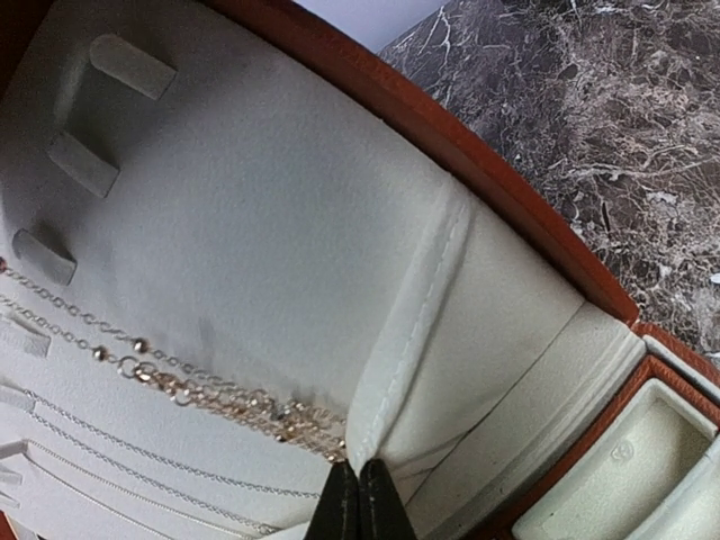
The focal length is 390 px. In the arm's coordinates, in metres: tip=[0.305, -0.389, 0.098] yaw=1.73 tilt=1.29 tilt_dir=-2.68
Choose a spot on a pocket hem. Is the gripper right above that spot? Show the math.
Pocket hem: at (422, 304)
Spot straight below the gripper: (412, 484)
Gap right in the picture ≈ 0.034 m
Gap up in the picture ≈ 0.032 m
Picture right, in the arm's axes = (cos(yaw), sin(yaw)) = (cos(1.73), sin(1.73)) = (-0.159, 0.987)
Picture up, in the arm's axes = (-sin(yaw), cos(yaw)) = (-0.987, -0.159)
Move = gap right × picture right + gap up × picture up = 0.034 × (-0.159, 0.987) + 0.032 × (-0.987, -0.159) = (-0.037, 0.028) m
Goal = tip + move = (0.305, -0.389) + (-0.037, 0.028) = (0.268, -0.361) m
Length of the move = √((-0.037)² + 0.028²) = 0.046 m
Lined up (within 0.02 m)? 0.046 ≥ 0.02, so no
